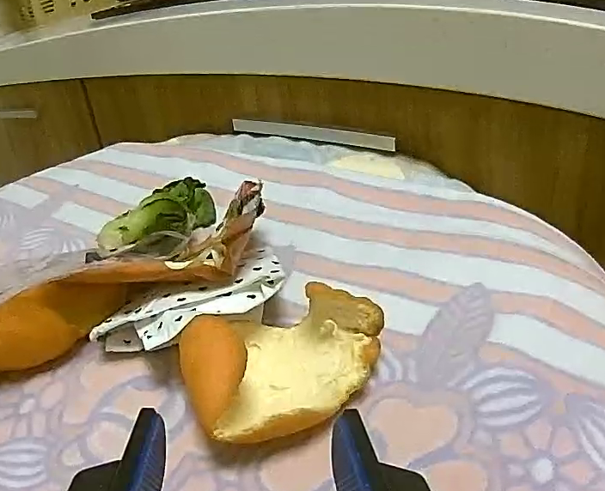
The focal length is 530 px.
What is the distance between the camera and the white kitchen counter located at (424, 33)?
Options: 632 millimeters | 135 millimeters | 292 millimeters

292 millimeters

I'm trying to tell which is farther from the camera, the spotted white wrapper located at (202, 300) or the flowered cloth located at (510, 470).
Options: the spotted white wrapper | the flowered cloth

the spotted white wrapper

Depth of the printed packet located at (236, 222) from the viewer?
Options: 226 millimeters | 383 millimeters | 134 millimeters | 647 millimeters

226 millimeters

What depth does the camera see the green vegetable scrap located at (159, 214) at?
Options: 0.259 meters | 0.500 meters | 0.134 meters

0.259 meters

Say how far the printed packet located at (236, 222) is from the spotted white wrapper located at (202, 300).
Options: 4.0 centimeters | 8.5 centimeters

4.0 centimeters

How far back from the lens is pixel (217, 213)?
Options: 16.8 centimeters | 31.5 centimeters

31.5 centimeters

